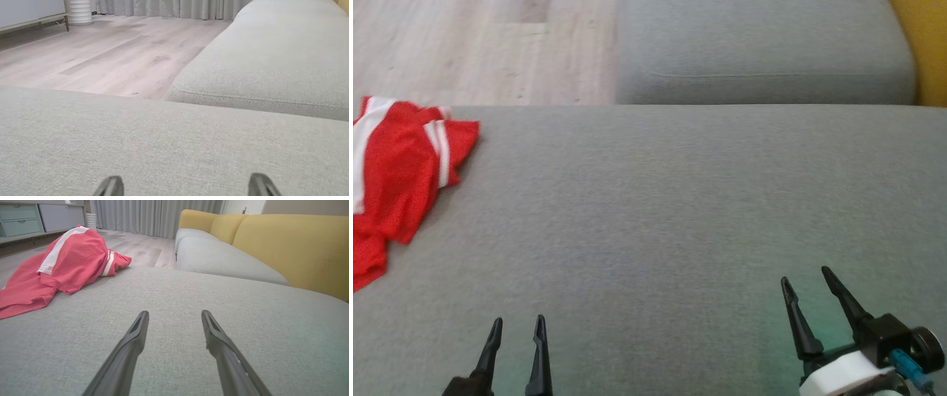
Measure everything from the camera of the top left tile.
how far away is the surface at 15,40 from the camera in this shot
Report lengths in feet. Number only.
9.4
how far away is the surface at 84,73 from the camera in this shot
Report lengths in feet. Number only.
6.3
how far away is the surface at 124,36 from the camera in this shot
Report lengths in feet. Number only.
9.6
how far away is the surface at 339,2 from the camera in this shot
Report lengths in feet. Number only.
7.8
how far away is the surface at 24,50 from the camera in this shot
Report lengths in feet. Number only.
8.2
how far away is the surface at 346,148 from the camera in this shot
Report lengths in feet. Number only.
1.0
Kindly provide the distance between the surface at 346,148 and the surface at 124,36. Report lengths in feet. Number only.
9.0
